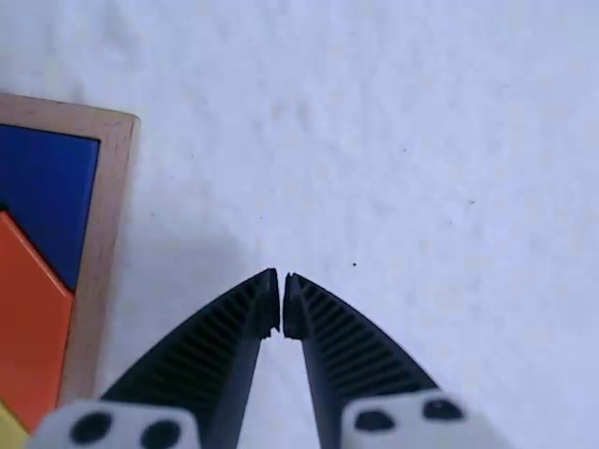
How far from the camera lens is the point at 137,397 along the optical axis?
8.1 cm

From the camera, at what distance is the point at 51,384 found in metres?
0.132

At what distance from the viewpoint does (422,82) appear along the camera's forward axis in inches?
5.98

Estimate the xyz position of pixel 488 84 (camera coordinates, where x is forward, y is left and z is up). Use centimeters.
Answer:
(15.4, -6.5, 5.1)

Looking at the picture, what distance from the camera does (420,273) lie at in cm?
15.2

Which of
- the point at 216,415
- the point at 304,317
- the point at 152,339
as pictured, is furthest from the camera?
the point at 152,339

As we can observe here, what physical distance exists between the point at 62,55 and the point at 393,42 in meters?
0.113

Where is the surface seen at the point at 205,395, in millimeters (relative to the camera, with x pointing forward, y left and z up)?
(83, 20, -33)

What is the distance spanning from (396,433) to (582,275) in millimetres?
124

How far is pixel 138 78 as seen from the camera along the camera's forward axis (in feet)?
0.468

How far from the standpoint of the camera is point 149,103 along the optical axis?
0.143 metres

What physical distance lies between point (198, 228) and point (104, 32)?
7.3 cm

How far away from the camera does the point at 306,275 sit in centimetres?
14.8

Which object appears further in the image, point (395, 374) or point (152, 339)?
point (152, 339)

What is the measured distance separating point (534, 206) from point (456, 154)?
35mm

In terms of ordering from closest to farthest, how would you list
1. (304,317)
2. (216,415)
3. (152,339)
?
(216,415)
(304,317)
(152,339)

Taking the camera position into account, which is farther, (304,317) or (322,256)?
(322,256)

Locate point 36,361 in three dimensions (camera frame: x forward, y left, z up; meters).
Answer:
(0.131, 0.084, -0.042)

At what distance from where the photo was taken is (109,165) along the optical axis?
134mm

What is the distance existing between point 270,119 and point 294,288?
0.062 metres

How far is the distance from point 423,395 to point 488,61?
0.126 metres

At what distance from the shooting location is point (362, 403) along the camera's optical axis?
0.077 metres

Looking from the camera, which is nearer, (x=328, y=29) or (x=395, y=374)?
(x=395, y=374)
